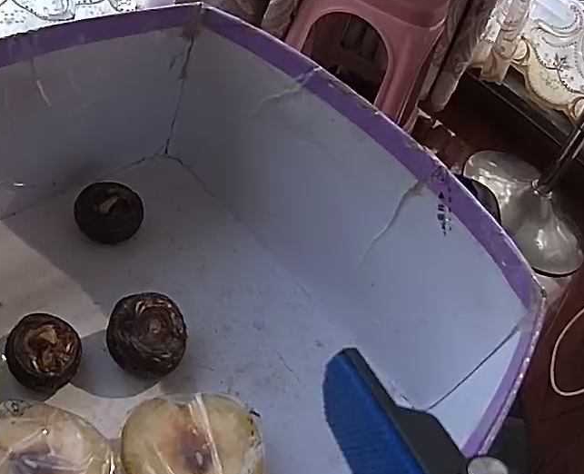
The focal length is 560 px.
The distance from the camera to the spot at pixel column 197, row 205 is 35 centimeters.
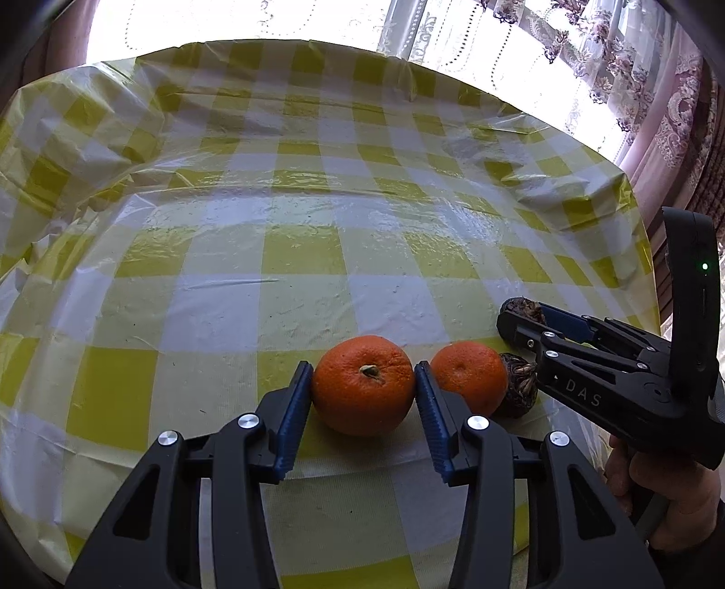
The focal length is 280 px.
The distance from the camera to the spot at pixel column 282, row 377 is 13 centimeters.
